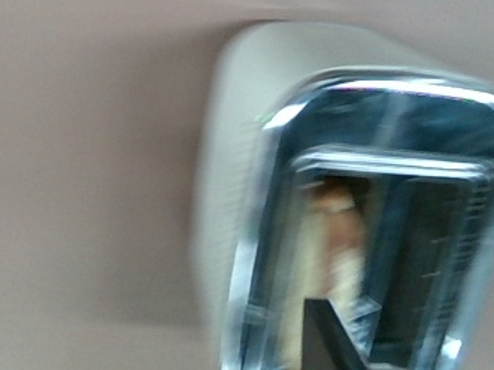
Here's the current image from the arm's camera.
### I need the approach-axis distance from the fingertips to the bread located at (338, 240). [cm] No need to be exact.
approx. 16 centimetres

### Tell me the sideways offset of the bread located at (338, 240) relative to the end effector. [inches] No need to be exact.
right 4 inches

